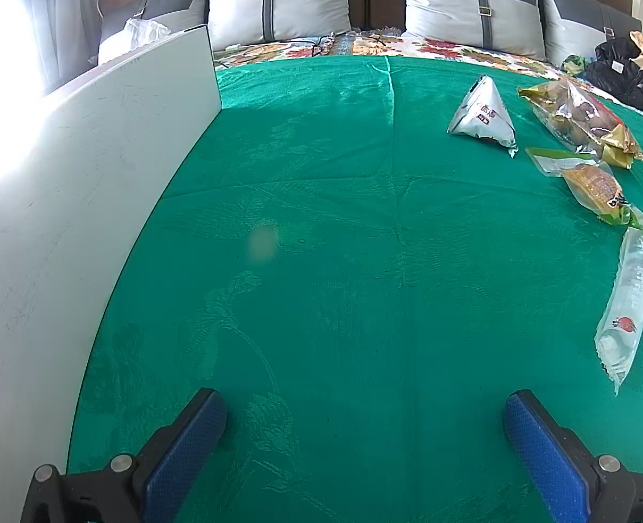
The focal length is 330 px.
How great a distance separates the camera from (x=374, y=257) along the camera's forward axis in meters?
0.152

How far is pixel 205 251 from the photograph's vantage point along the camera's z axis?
0.549 feet

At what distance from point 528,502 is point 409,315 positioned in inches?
3.47

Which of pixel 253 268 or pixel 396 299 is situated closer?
pixel 396 299

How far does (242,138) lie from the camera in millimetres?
255

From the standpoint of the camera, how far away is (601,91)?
674mm

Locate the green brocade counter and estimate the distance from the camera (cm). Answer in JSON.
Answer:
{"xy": [337, 263], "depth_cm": 15.2}

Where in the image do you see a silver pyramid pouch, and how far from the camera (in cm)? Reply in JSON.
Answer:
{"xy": [484, 116], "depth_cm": 20.8}

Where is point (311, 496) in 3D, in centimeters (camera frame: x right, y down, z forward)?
(-0.6, 7.5, 8.6)

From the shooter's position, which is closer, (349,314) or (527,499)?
(527,499)

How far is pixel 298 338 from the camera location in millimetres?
127

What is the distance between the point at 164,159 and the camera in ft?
0.704

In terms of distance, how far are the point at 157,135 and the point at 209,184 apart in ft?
0.187

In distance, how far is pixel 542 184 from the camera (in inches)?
7.36

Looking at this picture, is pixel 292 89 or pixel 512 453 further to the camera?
pixel 292 89

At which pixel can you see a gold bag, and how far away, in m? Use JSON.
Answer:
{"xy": [579, 121], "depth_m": 0.204}

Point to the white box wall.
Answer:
(55, 199)

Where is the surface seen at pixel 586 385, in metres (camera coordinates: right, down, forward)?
(0.108, 0.049, 0.095)

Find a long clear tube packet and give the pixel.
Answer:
[626, 299]

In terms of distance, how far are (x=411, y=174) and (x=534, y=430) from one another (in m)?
0.163

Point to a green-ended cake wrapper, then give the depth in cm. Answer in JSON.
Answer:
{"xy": [593, 185], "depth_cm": 15.7}

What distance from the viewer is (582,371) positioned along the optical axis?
99mm
